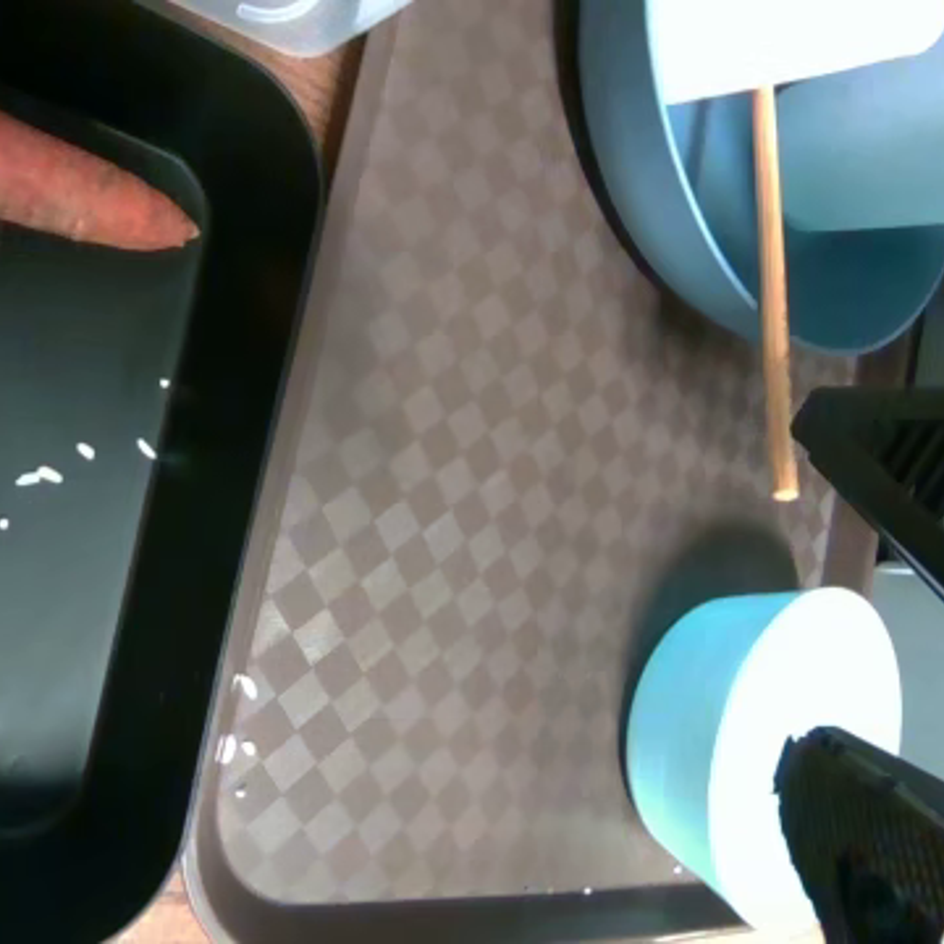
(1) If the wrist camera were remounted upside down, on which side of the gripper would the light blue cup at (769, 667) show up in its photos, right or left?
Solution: Left
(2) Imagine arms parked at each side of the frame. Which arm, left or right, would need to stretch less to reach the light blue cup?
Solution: Right
